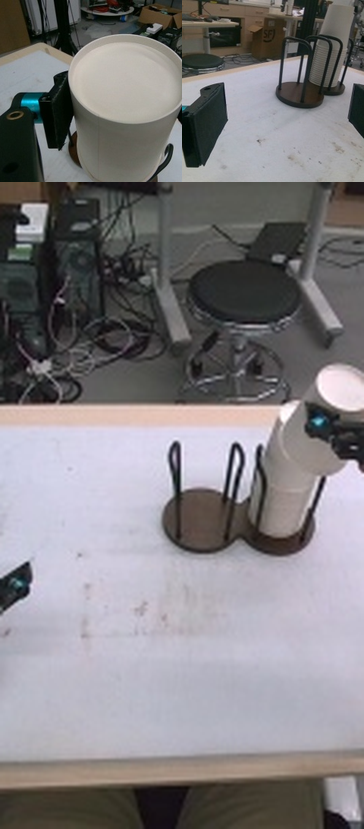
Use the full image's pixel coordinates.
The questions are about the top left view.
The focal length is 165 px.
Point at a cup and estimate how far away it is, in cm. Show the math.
Position in the image: (127, 110)
Edge pixels: (73, 108), (180, 108)
Size in pixels = 180 - 73 = 107 px
True size: about 5.1 cm
Distance from the camera = focal length * true size / size in pixels = 165 * 5.1 / 107 = 7.9 cm
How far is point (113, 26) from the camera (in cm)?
262.1
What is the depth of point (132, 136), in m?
0.07
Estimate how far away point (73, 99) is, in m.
0.08
